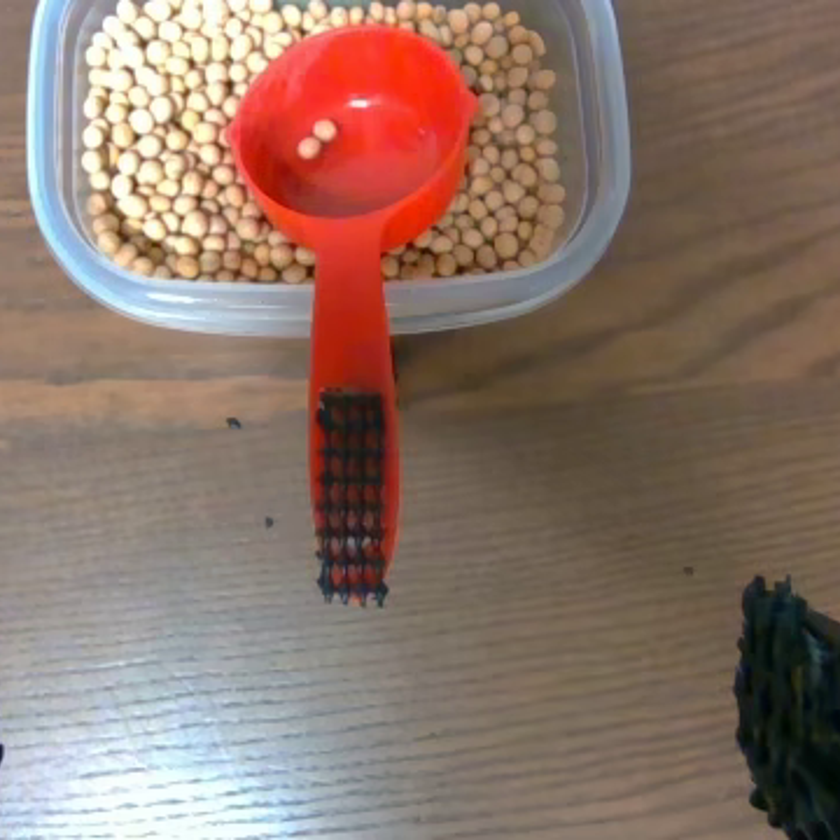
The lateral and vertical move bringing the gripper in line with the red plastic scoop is 0.2cm right and 6.9cm up.
